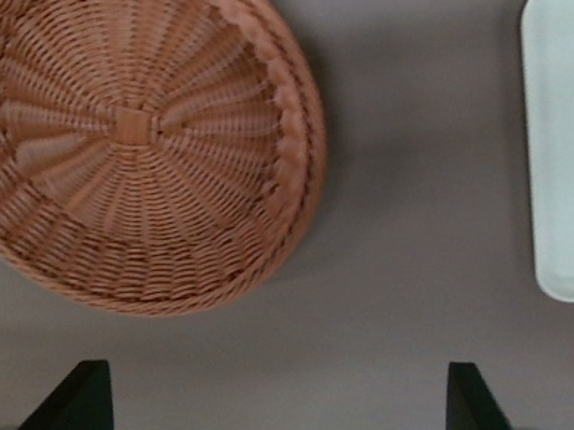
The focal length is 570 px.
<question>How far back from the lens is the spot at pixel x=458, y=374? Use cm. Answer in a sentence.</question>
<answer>The camera sees the spot at pixel x=458, y=374 at a depth of 13.6 centimetres.</answer>
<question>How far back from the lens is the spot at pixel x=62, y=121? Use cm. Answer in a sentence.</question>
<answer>The camera sees the spot at pixel x=62, y=121 at a depth of 45.0 centimetres.</answer>
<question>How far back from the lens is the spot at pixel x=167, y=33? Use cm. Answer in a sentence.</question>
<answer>The camera sees the spot at pixel x=167, y=33 at a depth of 40.6 centimetres.</answer>
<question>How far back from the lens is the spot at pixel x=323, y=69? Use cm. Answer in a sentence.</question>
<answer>The camera sees the spot at pixel x=323, y=69 at a depth of 41.6 centimetres.</answer>
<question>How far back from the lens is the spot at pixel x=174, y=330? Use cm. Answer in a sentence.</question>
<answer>The camera sees the spot at pixel x=174, y=330 at a depth of 54.5 centimetres.</answer>
